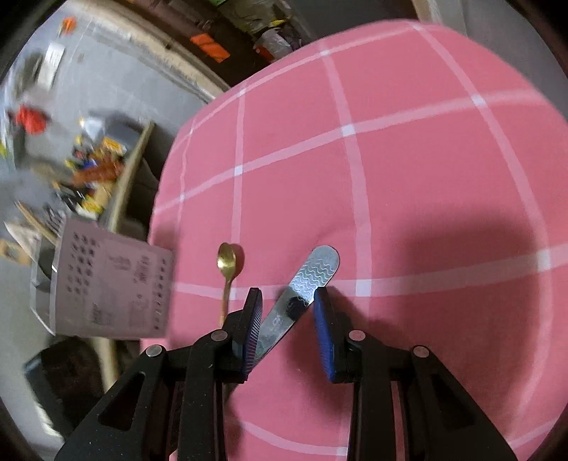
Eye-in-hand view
(1) i need the depth for the box at (110, 287)
Use metres.
Solution: About 0.128 m.
(2) how far away is the spot at (381, 107) from the camera in this shot
Use metres.
Solution: Roughly 0.099 m.
(3) Give the 3D distance separating the box at (110, 287) and the spoon at (228, 270). Use metres.
Solution: It's about 0.102 m.
(4) How much farther into the scene does the spoon at (228, 270) lie than the knife at (302, 291) (metres)?
Solution: The gap is 0.026 m.
(5) Who's farther from the camera here, the spot at (450, 122) or the spot at (205, 256)?
Solution: It would be the spot at (205, 256).
(6) What depth does the camera see the spot at (141, 322) at (metres)?
Solution: It's about 0.148 m away.
(7) Distance of the knife at (302, 291) relative to the spot at (195, 132) (metres)?
Solution: The distance is about 0.232 m.
